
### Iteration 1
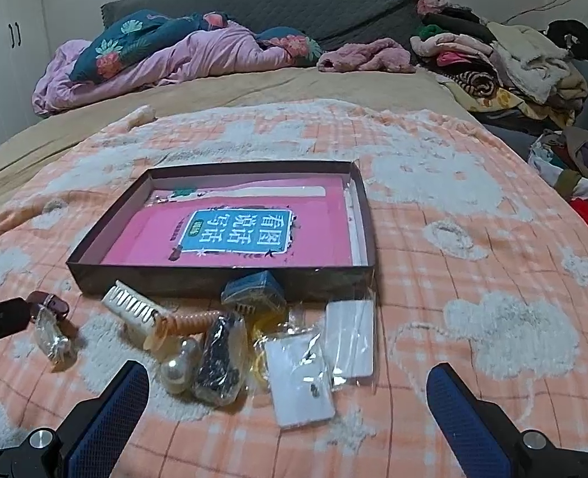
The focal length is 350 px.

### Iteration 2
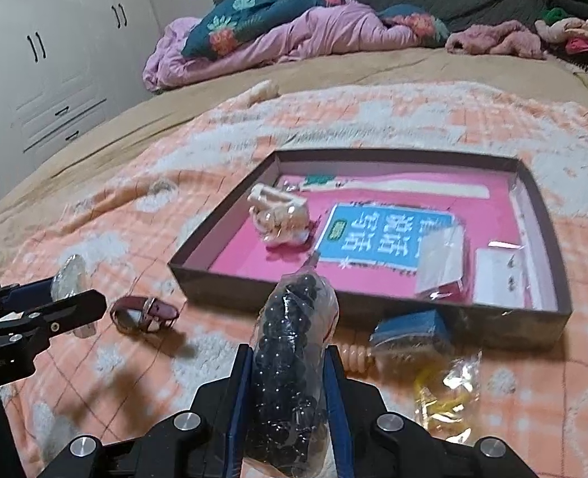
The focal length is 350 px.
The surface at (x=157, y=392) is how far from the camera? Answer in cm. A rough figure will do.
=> ~23 centimetres
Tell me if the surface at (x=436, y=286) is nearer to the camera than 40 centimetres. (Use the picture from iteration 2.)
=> Yep
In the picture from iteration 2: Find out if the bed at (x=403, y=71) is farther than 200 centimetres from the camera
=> Nope
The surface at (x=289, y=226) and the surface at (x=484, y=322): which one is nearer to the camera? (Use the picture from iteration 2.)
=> The surface at (x=484, y=322)
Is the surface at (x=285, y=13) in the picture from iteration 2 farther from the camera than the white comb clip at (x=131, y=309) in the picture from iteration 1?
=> Yep
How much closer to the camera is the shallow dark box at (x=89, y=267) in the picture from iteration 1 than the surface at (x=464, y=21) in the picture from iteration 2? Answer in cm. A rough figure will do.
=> 115 centimetres
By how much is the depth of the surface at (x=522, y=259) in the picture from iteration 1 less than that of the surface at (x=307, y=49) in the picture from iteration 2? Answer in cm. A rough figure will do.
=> 105 centimetres
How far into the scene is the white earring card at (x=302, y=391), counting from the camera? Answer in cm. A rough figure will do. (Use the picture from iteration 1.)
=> ~22 centimetres
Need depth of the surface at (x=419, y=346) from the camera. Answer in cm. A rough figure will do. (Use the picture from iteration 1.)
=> ~25 centimetres
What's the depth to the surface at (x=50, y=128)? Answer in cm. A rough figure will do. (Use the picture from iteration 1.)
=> ~110 centimetres
